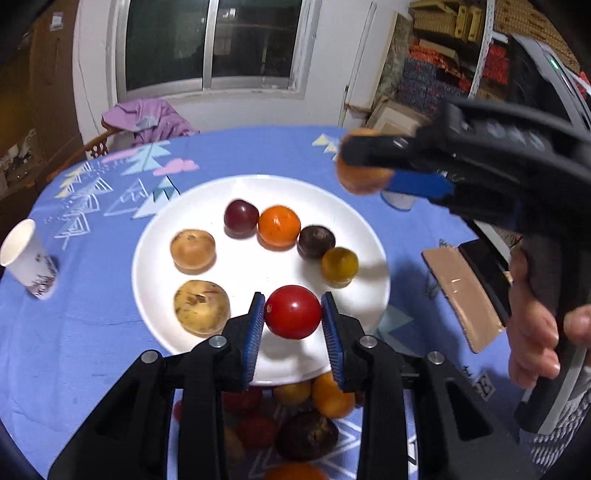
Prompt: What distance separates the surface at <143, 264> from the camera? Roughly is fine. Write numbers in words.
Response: eighteen centimetres

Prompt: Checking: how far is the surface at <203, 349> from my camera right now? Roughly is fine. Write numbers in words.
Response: seven centimetres

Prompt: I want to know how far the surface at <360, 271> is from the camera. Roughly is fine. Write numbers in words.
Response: twenty-four centimetres

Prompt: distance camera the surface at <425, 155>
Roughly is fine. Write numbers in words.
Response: eight centimetres

